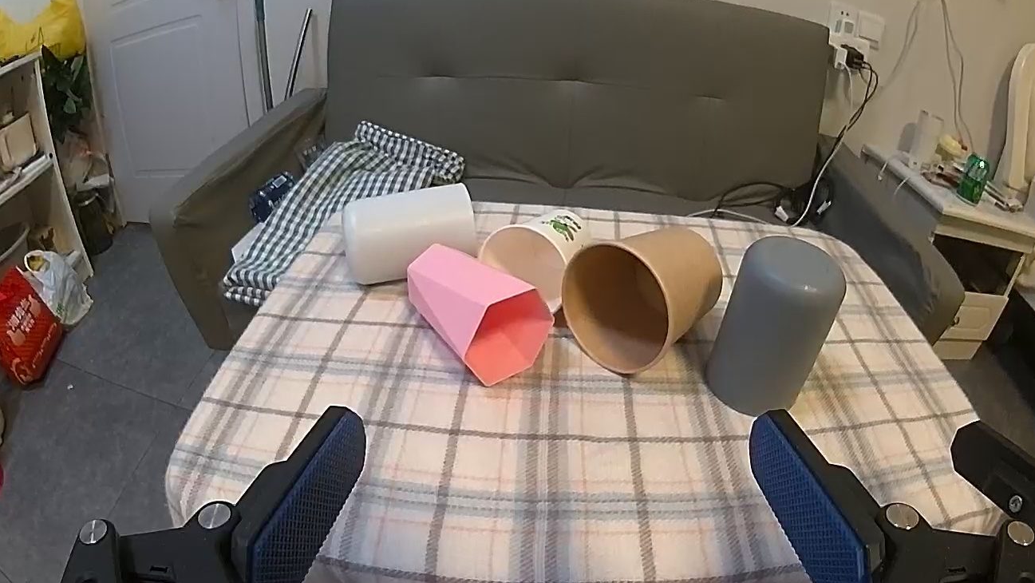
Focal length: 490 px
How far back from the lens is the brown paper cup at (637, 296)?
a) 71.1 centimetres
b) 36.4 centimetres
b
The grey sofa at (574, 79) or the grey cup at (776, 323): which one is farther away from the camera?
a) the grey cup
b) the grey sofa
b
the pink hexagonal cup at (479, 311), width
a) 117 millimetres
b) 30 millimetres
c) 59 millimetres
c
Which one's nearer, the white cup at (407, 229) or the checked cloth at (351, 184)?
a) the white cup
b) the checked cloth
a
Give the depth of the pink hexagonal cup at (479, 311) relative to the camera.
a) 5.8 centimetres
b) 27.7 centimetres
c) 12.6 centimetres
b
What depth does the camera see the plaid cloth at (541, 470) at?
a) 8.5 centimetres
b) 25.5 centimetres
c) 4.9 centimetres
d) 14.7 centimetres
b
